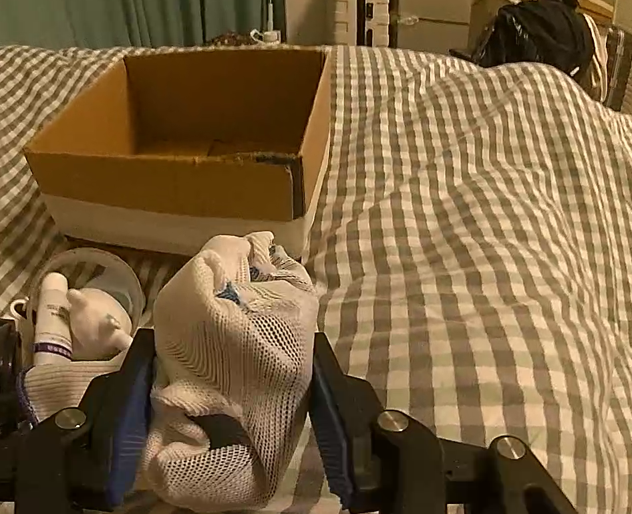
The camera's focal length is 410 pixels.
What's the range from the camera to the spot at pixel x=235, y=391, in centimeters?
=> 9.6
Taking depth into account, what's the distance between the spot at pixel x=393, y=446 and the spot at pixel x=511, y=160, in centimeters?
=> 37.9
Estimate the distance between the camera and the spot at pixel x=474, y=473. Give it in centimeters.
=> 7.2
